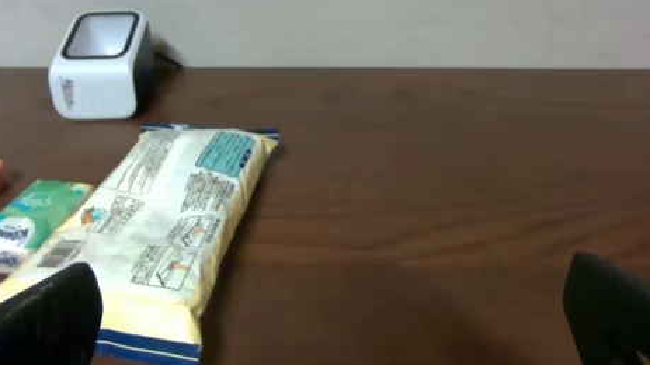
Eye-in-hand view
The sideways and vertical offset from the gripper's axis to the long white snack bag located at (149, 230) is 11 centimeters left and 11 centimeters down.
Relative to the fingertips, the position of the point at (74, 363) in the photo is lower.
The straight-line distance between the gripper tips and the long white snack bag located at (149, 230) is 23 centimeters.
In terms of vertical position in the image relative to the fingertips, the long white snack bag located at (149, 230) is further up.
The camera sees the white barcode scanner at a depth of 46 centimeters.
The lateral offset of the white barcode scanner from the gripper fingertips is 23 centimeters left.
